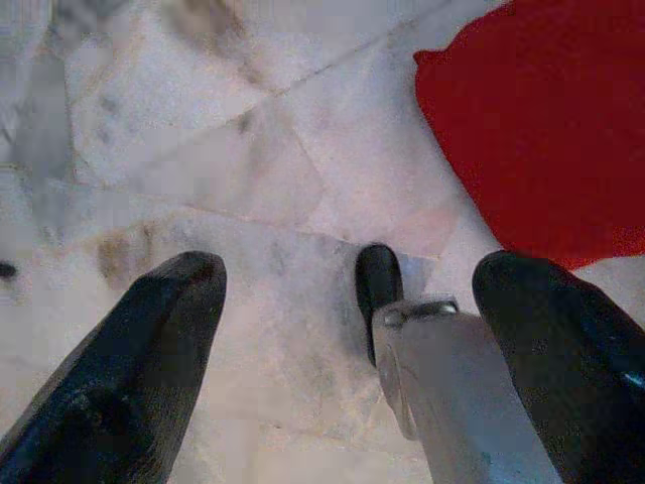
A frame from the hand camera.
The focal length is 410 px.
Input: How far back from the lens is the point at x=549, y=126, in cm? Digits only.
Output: 46.5
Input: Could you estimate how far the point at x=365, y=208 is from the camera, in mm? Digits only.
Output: 640
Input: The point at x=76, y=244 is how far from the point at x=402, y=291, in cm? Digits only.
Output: 54.4
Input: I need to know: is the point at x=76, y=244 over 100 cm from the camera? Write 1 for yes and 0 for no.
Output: 0
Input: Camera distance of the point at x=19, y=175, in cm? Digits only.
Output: 68.6
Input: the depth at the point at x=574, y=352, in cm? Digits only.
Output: 6.6
